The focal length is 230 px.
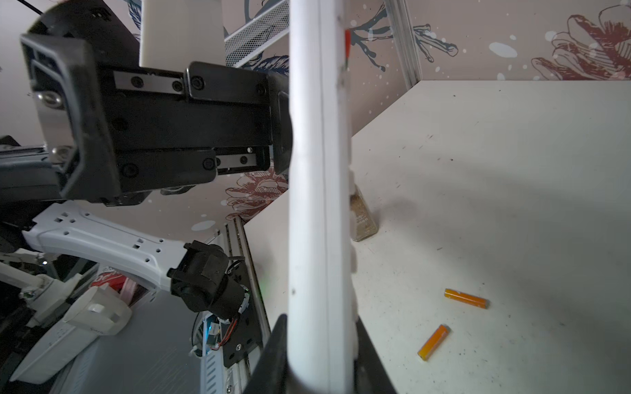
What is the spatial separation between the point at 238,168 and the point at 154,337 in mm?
574

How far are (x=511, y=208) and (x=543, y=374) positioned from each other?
0.632ft

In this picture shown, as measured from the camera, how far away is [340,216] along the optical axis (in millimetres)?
63

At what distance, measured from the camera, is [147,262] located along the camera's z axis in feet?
1.163

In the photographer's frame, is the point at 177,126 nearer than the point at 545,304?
Yes

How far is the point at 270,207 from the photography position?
0.668 meters

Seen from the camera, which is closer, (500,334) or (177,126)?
(177,126)

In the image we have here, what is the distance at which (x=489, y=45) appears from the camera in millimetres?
546

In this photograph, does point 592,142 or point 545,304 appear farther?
point 592,142

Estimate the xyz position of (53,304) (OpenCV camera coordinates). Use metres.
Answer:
(-0.996, 0.381, 0.897)

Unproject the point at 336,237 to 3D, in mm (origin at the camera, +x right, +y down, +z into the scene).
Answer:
(6, 10, 62)

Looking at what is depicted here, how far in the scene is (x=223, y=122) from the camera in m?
0.147

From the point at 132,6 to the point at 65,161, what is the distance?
580 millimetres

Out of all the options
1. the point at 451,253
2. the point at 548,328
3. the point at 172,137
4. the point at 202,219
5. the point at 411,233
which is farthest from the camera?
the point at 202,219

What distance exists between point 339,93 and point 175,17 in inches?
5.41

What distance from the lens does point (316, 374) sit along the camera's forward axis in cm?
6.2

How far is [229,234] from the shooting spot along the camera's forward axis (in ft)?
2.224

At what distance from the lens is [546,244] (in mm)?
278

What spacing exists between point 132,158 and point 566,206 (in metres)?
0.455

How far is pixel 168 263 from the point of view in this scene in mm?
365

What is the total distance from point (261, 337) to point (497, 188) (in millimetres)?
445

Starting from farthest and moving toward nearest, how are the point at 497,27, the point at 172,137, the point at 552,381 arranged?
the point at 497,27 > the point at 552,381 > the point at 172,137

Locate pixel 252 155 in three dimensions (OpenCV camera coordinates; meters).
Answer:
(-0.044, -0.028, 0.163)
